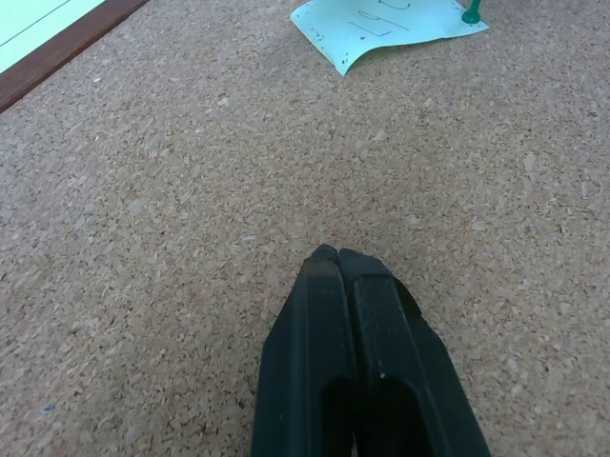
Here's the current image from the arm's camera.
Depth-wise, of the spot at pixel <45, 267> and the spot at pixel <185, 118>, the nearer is the spot at pixel <45, 267>.
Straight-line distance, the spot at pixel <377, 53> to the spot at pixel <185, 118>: 3.3 inches.
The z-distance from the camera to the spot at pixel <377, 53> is 6.1 inches.
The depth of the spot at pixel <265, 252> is 4.3 inches.
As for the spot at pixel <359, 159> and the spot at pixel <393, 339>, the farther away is the spot at pixel <359, 159>.
